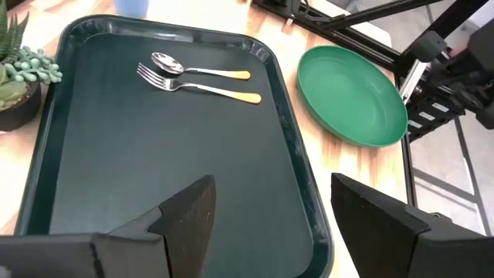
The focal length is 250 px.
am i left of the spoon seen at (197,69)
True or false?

false

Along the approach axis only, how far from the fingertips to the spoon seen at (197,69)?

0.361 m

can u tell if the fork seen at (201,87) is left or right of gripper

left

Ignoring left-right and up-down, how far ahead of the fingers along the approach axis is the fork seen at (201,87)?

0.329 m

